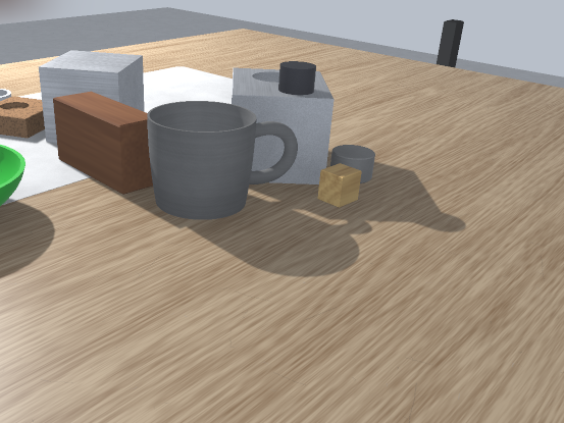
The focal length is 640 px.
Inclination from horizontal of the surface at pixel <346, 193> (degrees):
89
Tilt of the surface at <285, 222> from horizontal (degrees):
0
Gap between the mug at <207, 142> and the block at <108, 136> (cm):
0.5
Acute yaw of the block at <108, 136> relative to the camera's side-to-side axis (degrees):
43
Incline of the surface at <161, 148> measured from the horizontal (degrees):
88
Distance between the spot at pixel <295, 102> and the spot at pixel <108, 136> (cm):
14.0
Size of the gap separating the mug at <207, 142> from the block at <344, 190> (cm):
2.0
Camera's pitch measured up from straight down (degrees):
65
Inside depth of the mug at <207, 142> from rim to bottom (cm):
6.2
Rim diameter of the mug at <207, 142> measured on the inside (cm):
7.2
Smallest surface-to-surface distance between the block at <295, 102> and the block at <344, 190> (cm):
1.6
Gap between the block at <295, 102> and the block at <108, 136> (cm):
5.4
